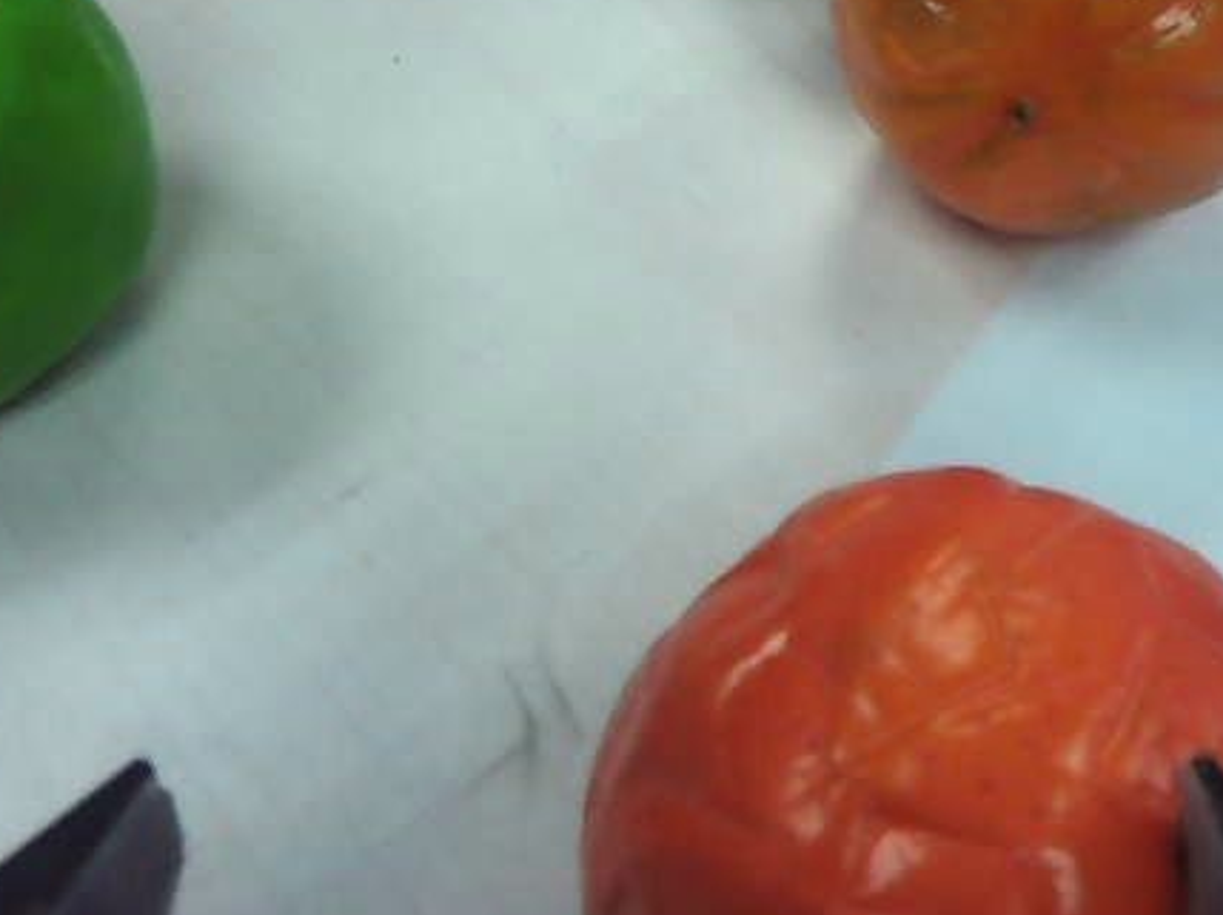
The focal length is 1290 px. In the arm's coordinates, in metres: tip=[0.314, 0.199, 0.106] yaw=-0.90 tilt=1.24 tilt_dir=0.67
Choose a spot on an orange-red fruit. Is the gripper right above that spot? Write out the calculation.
Orange-red fruit: at (950, 733)
Where the gripper would land: (691, 854)
Error right in the picture ~ 0.023 m
Error up in the picture ~ 0.008 m
Picture right, in the arm's axes = (cos(yaw), sin(yaw)) = (cos(-0.90), sin(-0.90)) = (0.622, -0.783)
Picture up, in the arm's axes = (-sin(yaw), cos(yaw)) = (0.783, 0.622)
Move = error right * picture right + error up * picture up = 0.023 * (0.622, -0.783) + 0.008 * (0.783, 0.622) = (0.021, -0.013) m
Goal = tip + move = (0.314, 0.199) + (0.021, -0.013) = (0.335, 0.186) m
Length of the move = sqrt(0.021**2 + (-0.013)**2) = 0.025 m
Lined up (within 0.02 m)? 0.025 >= 0.02, so no
